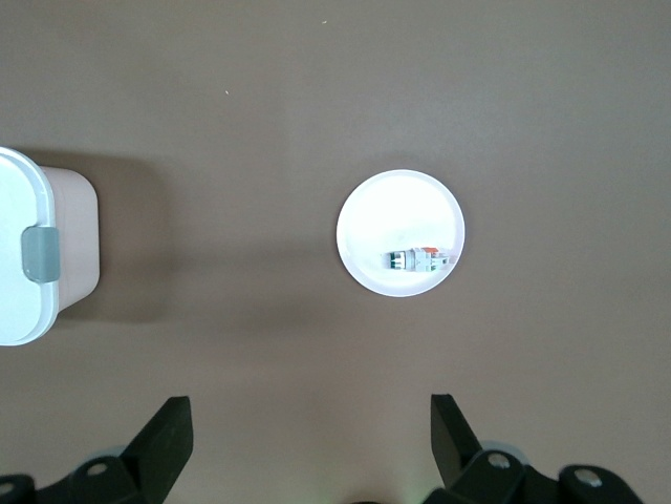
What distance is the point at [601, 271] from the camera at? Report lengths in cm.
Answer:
It's about 60.3 centimetres away.
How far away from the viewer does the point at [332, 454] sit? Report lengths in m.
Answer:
Depth: 0.668 metres.
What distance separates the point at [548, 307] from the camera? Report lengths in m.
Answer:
0.614 metres, roughly.
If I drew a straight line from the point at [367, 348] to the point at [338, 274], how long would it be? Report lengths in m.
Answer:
0.126 metres
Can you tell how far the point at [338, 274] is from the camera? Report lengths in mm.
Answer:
Looks like 617 millimetres.
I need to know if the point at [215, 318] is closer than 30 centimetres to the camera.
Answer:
no
